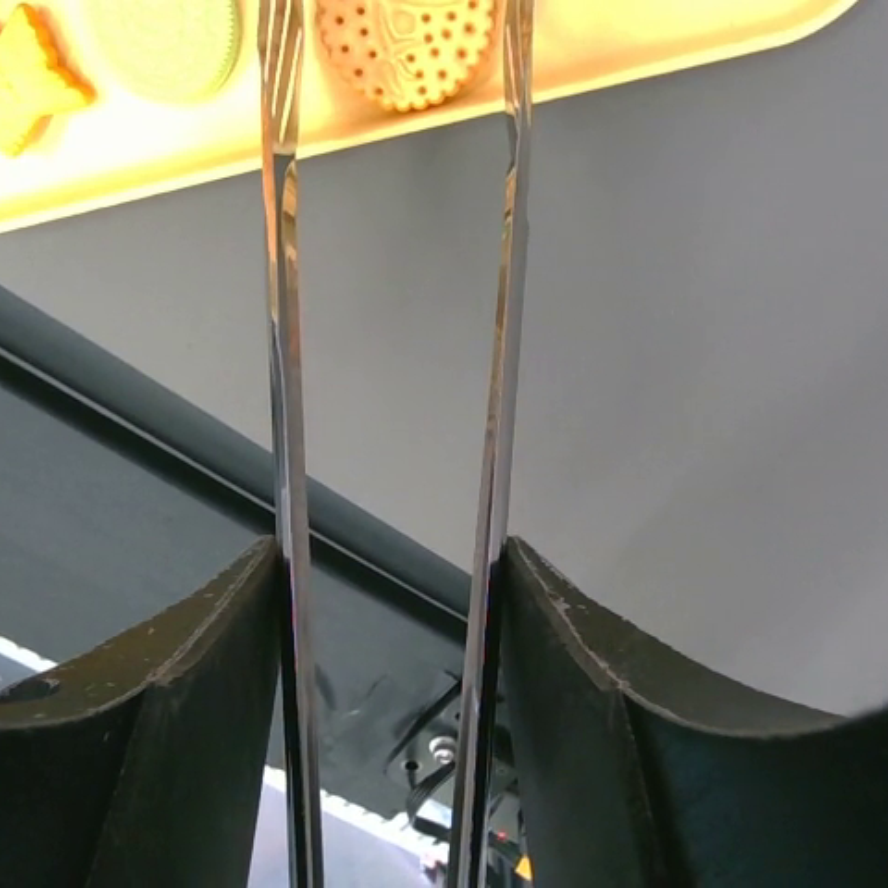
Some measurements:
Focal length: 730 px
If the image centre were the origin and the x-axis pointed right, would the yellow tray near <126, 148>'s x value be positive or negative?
Negative.
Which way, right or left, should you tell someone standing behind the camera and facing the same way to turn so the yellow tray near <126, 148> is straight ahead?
Left.
